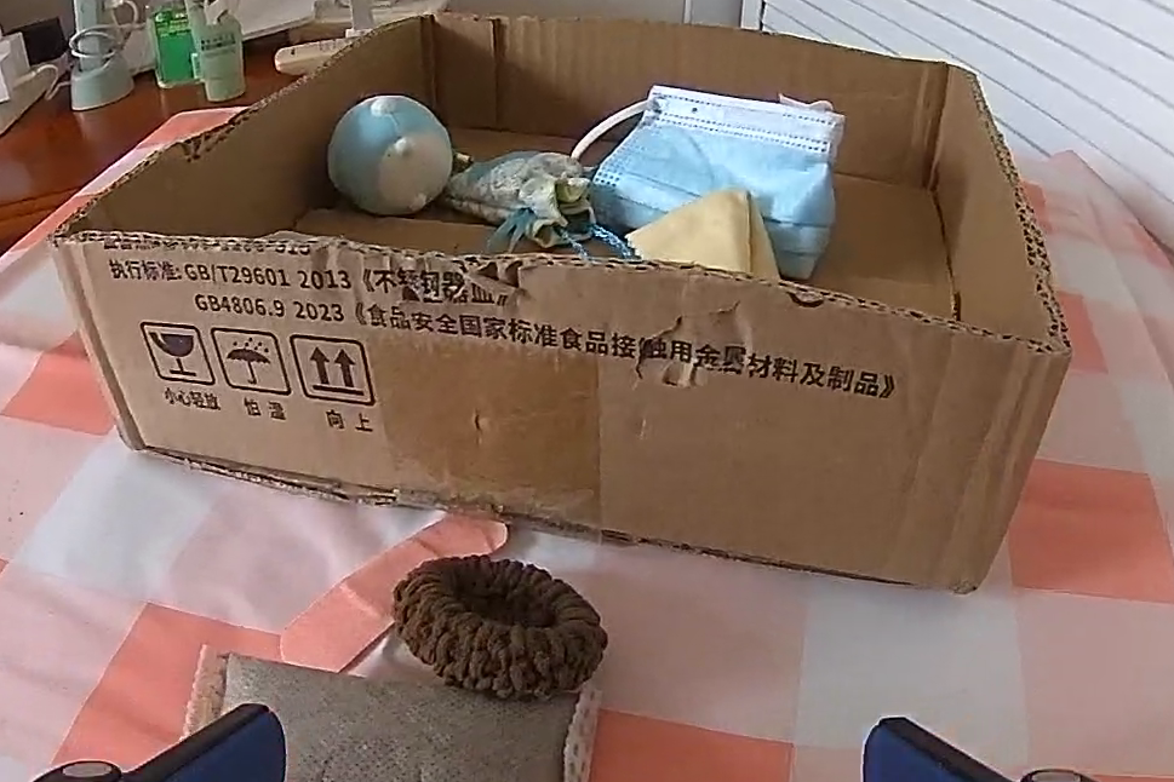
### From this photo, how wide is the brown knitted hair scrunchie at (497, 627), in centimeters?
4.7 cm, roughly.

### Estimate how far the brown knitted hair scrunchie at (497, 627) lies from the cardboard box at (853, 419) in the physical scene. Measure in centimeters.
The distance is about 8.7 cm.

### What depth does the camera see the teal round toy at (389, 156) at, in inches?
Close to 12.0 in.

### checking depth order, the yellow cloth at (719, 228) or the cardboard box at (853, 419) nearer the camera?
The cardboard box is closer.

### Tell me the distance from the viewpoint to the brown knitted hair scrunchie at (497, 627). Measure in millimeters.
That's 190 mm.

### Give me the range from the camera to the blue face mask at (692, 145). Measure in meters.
0.305 m, roughly.

